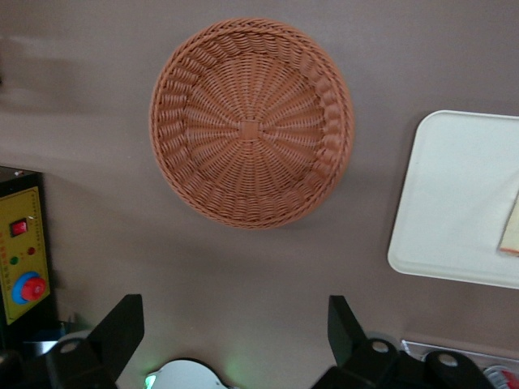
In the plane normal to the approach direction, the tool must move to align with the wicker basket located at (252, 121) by 0 inches right and 5 inches up.
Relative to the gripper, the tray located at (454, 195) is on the right.
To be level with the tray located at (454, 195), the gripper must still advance 13 inches.
